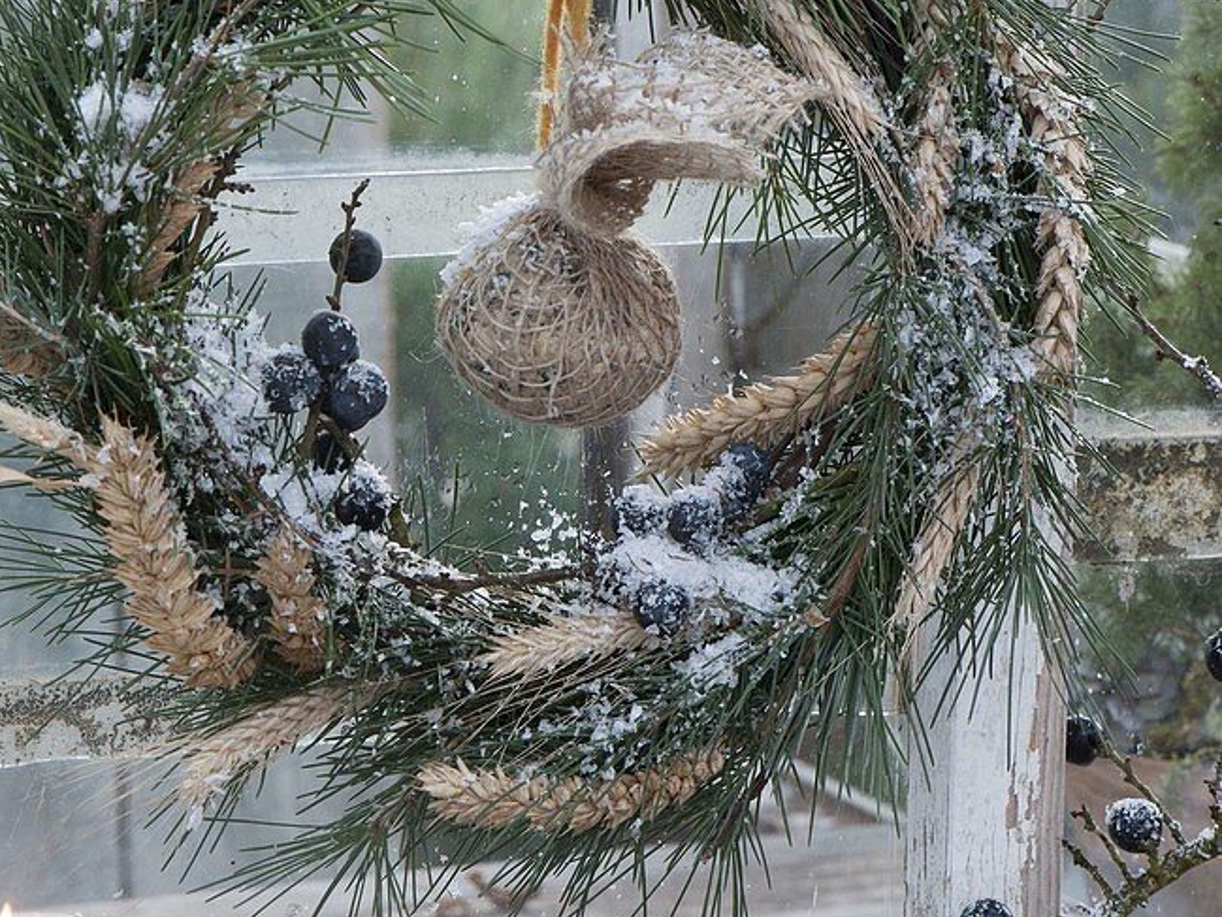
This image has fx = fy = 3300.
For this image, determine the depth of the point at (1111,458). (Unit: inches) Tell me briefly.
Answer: The scene depth at the point at (1111,458) is 46.0in.
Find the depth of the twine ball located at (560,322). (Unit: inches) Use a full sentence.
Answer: From where the picture was taken, the twine ball located at (560,322) is about 35.7in away.
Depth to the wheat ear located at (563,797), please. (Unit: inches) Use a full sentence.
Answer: The range from the camera to the wheat ear located at (563,797) is 34.3in.
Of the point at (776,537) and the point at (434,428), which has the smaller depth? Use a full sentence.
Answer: Comparing the point at (776,537) and the point at (434,428), the smaller distance from the camera belongs to the point at (776,537).
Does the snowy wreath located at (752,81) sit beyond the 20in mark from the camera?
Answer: yes
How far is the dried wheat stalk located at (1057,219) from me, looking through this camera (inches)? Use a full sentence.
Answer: From the lens, the dried wheat stalk located at (1057,219) is about 35.6in away.
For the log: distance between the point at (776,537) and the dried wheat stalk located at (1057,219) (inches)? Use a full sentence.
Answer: In the real scene, the point at (776,537) and the dried wheat stalk located at (1057,219) are separated by 4.6in, point to point.
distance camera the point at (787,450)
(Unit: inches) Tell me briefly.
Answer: The point at (787,450) is at a depth of 36.8in.
